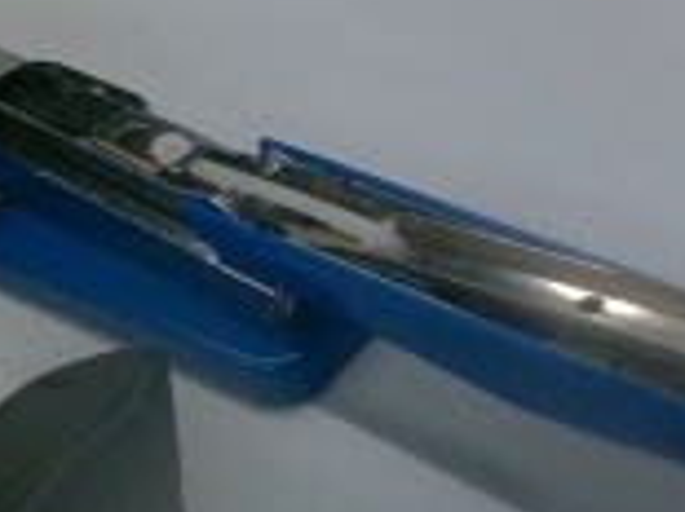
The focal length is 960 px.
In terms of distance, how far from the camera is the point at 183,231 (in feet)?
0.664

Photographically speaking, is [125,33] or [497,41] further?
[125,33]

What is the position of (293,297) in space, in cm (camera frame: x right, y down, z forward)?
(-0.8, 0.8, 18.8)

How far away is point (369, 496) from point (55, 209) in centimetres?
9.8

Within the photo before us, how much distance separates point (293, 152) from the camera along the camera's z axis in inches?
7.76

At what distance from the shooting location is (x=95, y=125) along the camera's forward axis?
21.6 centimetres

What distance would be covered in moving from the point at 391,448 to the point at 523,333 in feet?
0.138

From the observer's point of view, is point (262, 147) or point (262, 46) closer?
point (262, 147)

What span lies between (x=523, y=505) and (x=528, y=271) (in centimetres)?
4.2

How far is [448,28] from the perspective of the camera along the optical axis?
29.1 centimetres

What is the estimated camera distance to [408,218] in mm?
176

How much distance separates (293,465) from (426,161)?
9.5 centimetres

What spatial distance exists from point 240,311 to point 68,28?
0.160 metres

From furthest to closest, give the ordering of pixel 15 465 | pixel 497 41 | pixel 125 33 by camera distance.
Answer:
pixel 125 33
pixel 497 41
pixel 15 465

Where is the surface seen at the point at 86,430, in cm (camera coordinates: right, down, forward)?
(-1.9, 1.3, 7.6)

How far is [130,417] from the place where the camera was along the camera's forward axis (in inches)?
3.18

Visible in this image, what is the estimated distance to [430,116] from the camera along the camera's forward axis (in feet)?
0.848

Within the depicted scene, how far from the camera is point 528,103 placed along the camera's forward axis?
0.257 meters

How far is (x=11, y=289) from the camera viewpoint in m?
0.225

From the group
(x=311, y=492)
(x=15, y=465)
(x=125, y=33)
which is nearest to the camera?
(x=15, y=465)

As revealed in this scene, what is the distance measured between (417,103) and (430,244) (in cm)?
10.2

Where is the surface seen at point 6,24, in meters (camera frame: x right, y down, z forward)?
(-0.099, -0.070, 0.323)

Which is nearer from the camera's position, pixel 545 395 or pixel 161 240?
pixel 545 395
